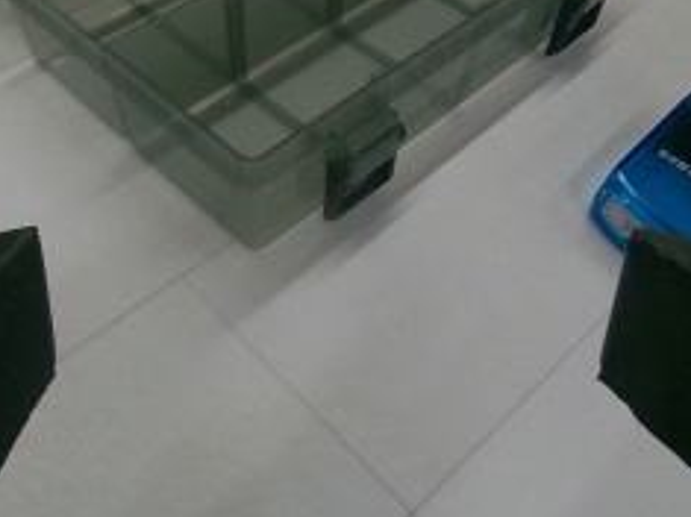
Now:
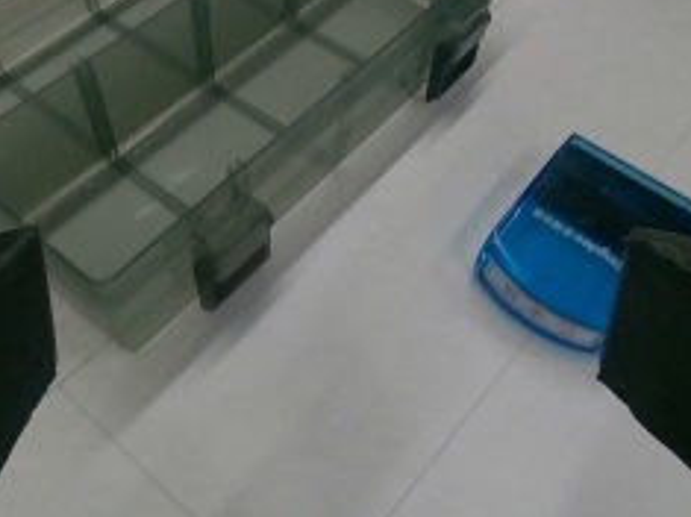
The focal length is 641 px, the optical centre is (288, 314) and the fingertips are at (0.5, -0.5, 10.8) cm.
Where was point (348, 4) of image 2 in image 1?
out of view
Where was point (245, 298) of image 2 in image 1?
[364, 214]
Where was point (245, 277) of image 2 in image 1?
[368, 193]
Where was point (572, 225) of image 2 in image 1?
out of view
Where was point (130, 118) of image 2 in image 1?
[258, 51]
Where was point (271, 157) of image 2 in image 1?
[396, 82]
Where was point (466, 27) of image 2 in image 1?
out of view
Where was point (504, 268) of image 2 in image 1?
[626, 203]
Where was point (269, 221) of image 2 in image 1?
[400, 136]
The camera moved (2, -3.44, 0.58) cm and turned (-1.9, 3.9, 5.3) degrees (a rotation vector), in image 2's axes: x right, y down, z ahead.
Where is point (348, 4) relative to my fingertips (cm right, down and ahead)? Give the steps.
In image 1: out of view, so can't triangulate
Depth by eye ~ 26.5 cm
Right of the camera ~ 2.5 cm
Down from the camera ~ -13.0 cm
From the fingertips = (right, down, depth) - fingertips = (2.5, -13.0, 26.5) - (0.5, -0.5, 10.8) = (2.0, -12.5, 15.7) cm
Would the fingertips close on that exact spot? no
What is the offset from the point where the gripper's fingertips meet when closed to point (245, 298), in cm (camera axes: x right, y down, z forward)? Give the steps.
In image 1: (364, 214)
Lens distortion: small
Without the rotation = (364, 214) rotated by (1.9, -3.9, -5.3) degrees = (310, 188)
Shift in y = 188 - 298 = -110 px
Pixels from centre = 188 - 314 = -126 px
Depth = (focal length * move down - pixels from centre * move ahead) / shift = (641 * (-3.44) - (-126) * 0.58) / (-110) = (-2205.04 - (-73.08)) / (-110) = -2131.96 / (-110) = 19.4 cm
Right of the camera = (x - centre x) * depth / focal length = (245 - 288) * 19.4 / 641 = -1.3 cm
Down from the camera = (y - centre y) * depth / focal length = (298 - 314) * 19.4 / 641 = -0.5 cm
From the fingertips = (right, down, depth) - fingertips = (-1.3, -0.5, 19.4) - (0.5, -0.5, 10.8) = (-1.8, 0.0, 8.6) cm
Would the fingertips close on that exact spot? no
